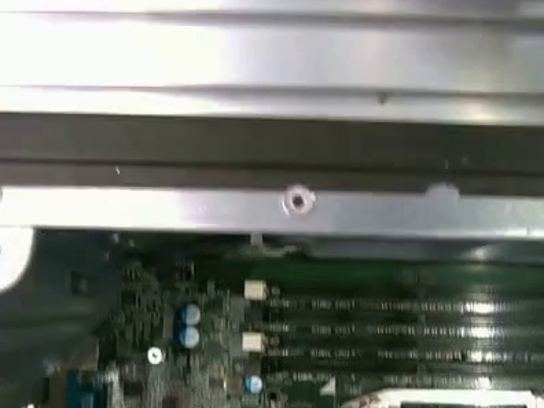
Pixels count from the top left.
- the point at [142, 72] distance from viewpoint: 26.7 centimeters
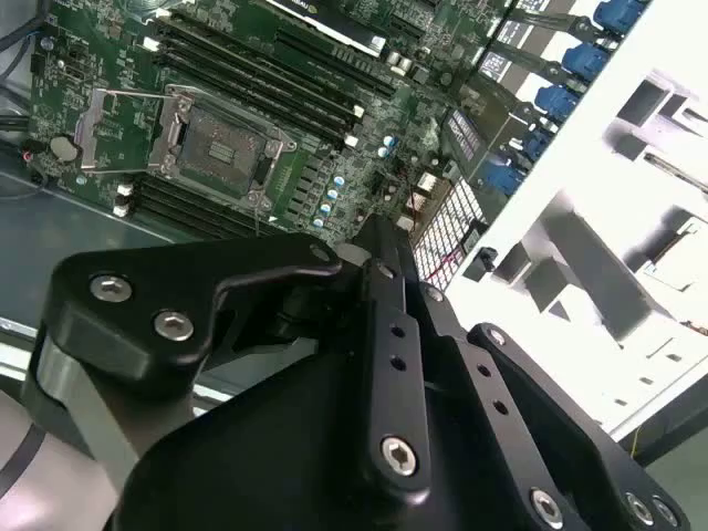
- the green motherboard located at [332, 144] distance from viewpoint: 33.6 centimeters
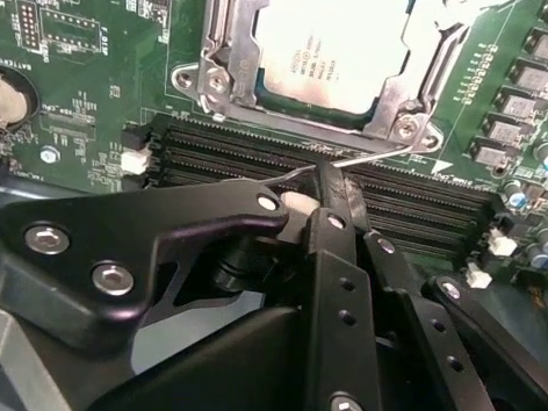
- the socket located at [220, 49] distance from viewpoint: 15.7 centimeters
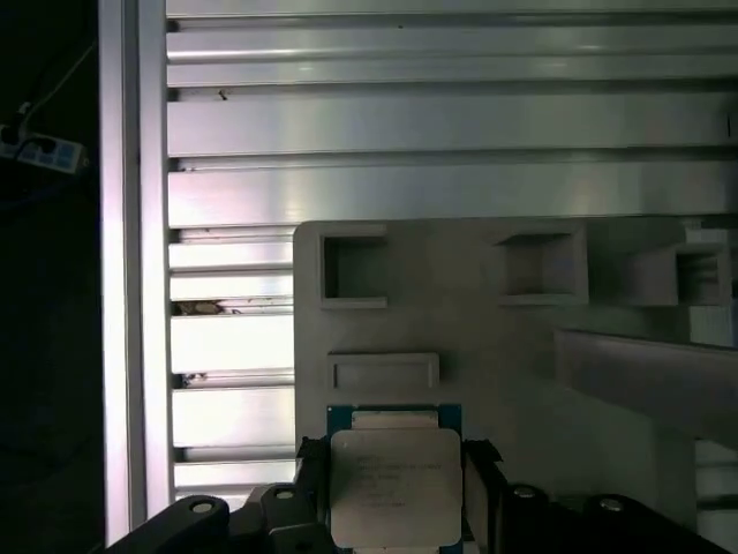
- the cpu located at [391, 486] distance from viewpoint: 14.0 centimeters
